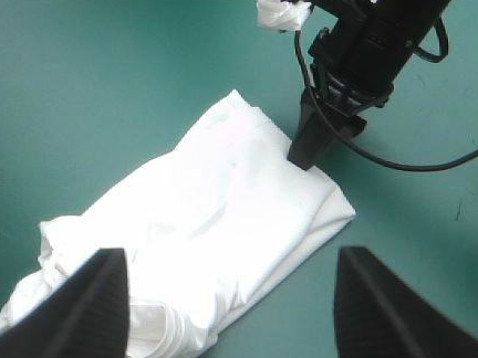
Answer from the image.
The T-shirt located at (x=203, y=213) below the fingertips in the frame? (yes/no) No.
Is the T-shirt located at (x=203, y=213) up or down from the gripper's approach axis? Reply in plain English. To aim directly at the T-shirt located at (x=203, y=213), the end effector must shift, in its own frame, down.
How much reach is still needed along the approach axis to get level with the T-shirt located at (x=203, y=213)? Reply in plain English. The gripper's remaining advance to be level with the T-shirt located at (x=203, y=213) is 12.6 inches.
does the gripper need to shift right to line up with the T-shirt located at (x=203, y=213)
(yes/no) no
